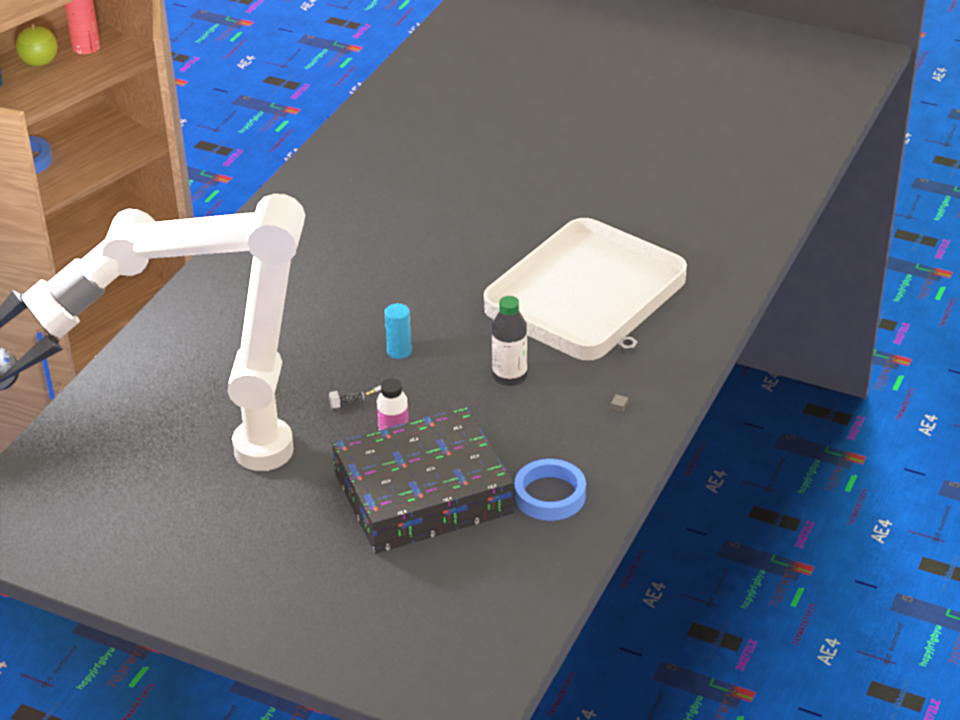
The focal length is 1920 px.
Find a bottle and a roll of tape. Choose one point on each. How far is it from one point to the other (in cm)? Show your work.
Bottle: at (391, 404), depth ~ 271.4 cm
Roll of tape: at (550, 507), depth ~ 261.6 cm
Offset in the image plane ~ 26.1 cm
Depth offset = 271.4 - 261.6 = 9.8 cm
Total distance = sqrt(offset in the image plane**2 + depth offset**2) = sqrt(26.1**2 + 9.8**2) = 27.9 cm
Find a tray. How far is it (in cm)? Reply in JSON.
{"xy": [588, 287], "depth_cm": 302.8}
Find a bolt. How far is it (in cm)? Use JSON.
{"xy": [344, 399], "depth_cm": 280.8}
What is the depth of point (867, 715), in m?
3.46
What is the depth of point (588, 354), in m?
2.89
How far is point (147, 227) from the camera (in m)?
2.62
